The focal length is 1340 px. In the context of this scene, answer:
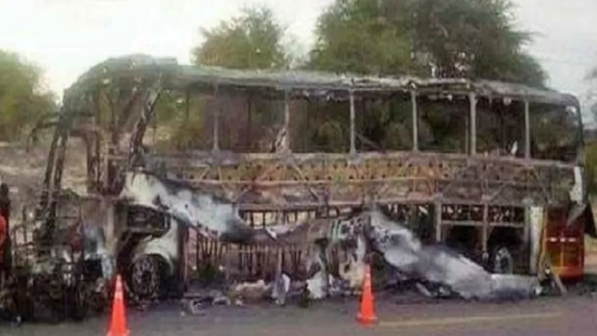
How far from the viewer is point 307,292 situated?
22.3 m

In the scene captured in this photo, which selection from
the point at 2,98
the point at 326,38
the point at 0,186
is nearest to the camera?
the point at 0,186

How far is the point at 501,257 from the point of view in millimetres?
24047

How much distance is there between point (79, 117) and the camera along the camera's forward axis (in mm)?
21094

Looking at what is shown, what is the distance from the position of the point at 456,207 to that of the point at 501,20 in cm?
2798

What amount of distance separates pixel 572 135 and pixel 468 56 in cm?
2453

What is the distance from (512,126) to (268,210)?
5841 mm

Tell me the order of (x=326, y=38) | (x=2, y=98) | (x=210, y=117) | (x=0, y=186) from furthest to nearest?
(x=2, y=98) > (x=326, y=38) > (x=210, y=117) > (x=0, y=186)

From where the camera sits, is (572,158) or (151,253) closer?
(151,253)

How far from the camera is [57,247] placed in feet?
65.2

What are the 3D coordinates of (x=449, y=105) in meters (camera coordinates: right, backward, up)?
(2.79, -24.88, 1.16)

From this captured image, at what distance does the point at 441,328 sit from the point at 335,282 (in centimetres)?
557

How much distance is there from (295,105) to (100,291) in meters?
5.83

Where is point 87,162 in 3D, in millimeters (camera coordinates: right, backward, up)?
(-3348, -21297, 86)

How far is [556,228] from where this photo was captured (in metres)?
24.8

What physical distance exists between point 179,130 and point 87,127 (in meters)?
4.63

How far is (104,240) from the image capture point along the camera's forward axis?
20.5 m

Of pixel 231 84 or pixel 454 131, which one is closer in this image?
pixel 231 84

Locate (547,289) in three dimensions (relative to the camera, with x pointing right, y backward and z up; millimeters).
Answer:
(4485, -24219, -2188)

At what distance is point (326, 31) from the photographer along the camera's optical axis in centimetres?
4916

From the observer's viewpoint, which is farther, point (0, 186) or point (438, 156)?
point (438, 156)

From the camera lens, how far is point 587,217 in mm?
25094

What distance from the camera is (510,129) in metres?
25.5
